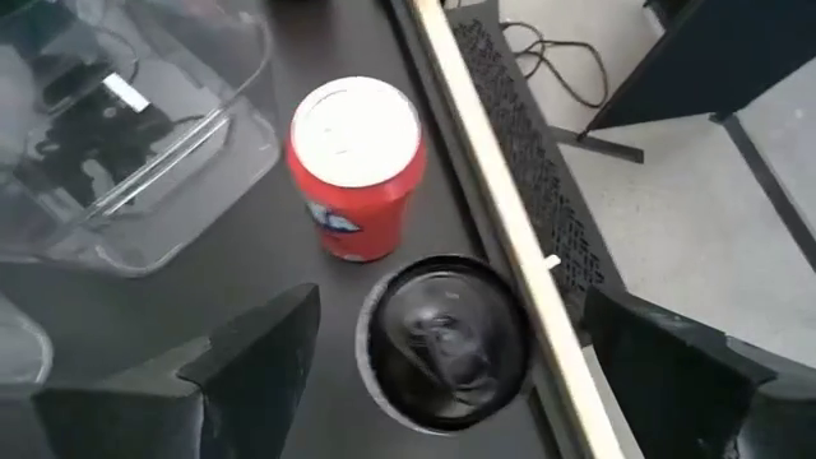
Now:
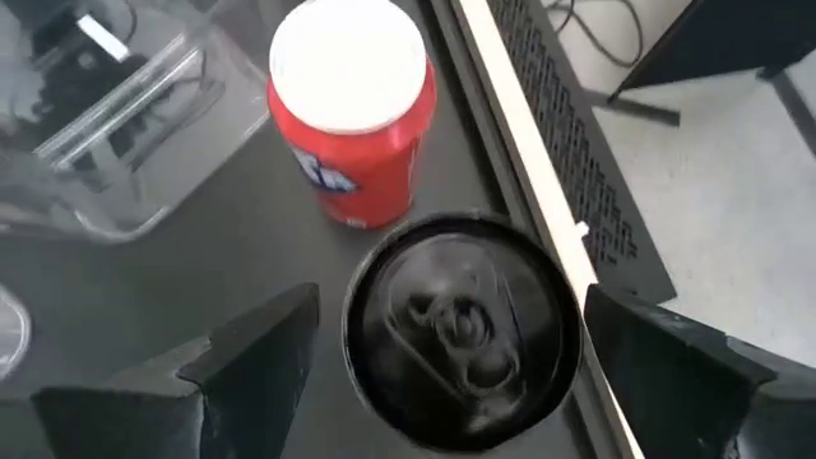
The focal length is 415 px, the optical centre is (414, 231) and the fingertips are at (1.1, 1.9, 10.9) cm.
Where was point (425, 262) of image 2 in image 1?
[420, 290]
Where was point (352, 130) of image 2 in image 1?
[357, 185]
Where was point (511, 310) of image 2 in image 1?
[485, 326]
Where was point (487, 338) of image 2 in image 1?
[467, 346]
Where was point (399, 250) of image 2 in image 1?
[401, 281]
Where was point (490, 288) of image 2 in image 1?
[471, 311]
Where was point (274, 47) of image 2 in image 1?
[298, 122]
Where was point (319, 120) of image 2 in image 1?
[330, 176]
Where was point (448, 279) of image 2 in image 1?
[437, 302]
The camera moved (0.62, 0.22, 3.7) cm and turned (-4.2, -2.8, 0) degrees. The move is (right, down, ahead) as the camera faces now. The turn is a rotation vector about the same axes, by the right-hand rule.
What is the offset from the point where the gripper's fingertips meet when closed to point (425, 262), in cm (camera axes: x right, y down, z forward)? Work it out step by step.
In image 1: (420, 290)
Lens distortion: small
With the camera's turn undone = (420, 290) rotated by (4.2, 2.8, 0) degrees = (440, 259)
Parallax in x = 440 - 425 = 15 px
Pixels from centre = 440 - 414 = 26 px
Depth = (focal length * move right - pixels from centre * move ahead) / parallax = (415 * 0.62 - 26 * 3.7) / 15 = (257.3 - 96.2) / 15 = 161.1 / 15 = 10.7 cm
Right of the camera = (x - centre x) * depth / focal length = (425 - 414) * 10.7 / 415 = 0.3 cm
Down from the camera = (y - centre y) * depth / focal length = (262 - 231) * 10.7 / 415 = 0.8 cm
From the fingertips = (right, down, depth) - fingertips = (0.3, 0.8, 10.7) - (1.1, 1.9, 10.9) = (-0.8, -1.1, -0.2) cm
Between the fingers? maybe
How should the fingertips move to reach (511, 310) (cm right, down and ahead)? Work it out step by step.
In image 1: (485, 326)
Lens distortion: small
With the camera's turn undone = (485, 326) rotated by (4.2, 2.8, 0) degrees = (505, 295)
Parallax in y = 295 - 310 = -15 px
Pixels from centre = 295 - 231 = 64 px
Depth = (focal length * move down - pixels from centre * move ahead) / parallax = (415 * 0.22 - 64 * 3.7) / (-15) = (91.3 - 236.8) / (-15) = -145.5 / (-15) = 9.7 cm
Right of the camera = (x - centre x) * depth / focal length = (511 - 414) * 9.7 / 415 = 2.3 cm
Down from the camera = (y - centre y) * depth / focal length = (310 - 231) * 9.7 / 415 = 1.8 cm
From the fingertips = (right, down, depth) - fingertips = (2.3, 1.8, 9.7) - (1.1, 1.9, 10.9) = (1.2, -0.1, -1.2) cm
Between the fingers? yes
